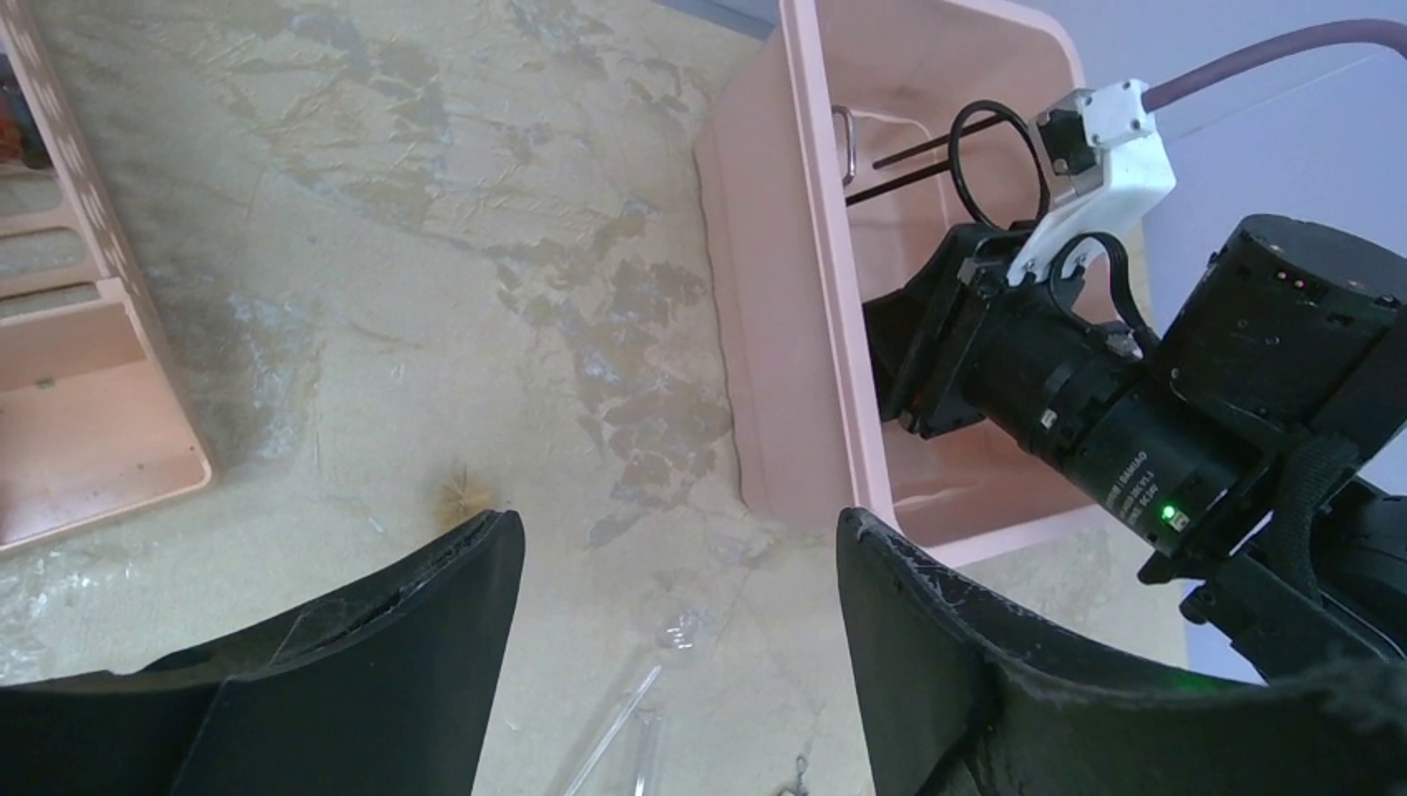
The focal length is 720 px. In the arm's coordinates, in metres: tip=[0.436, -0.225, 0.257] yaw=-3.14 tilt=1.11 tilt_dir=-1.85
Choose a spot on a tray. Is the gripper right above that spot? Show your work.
Tray: at (100, 448)
Spot straight below the gripper: (458, 540)
Gap right in the picture ≈ -0.144 m
Gap up in the picture ≈ 0.034 m
Picture right, in the arm's axes = (cos(yaw), sin(yaw)) = (cos(-3.14), sin(-3.14)) = (-1.000, -0.002)
Picture up, in the arm's axes = (-sin(yaw), cos(yaw)) = (0.002, -1.000)
Move = gap right × picture right + gap up × picture up = -0.144 × (-1.000, -0.002) + 0.034 × (0.002, -1.000) = (0.144, -0.034) m
Goal = tip + move = (0.436, -0.225) + (0.144, -0.034) = (0.580, -0.259) m
Distance to move = √(0.144² + (-0.034)²) = 0.148 m
Lined up (within 0.02 m)? 0.148 ≥ 0.02, so no
